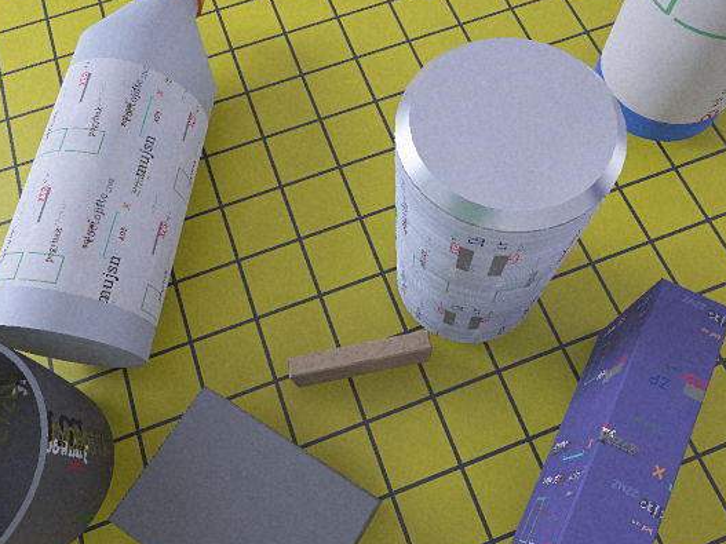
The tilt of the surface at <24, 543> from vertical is 4°.
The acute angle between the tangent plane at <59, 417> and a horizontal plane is 87°.
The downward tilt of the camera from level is 68°.
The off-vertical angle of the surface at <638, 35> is 0°.
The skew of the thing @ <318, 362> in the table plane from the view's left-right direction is 11°.
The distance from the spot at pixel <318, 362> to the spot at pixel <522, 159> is 12 centimeters.
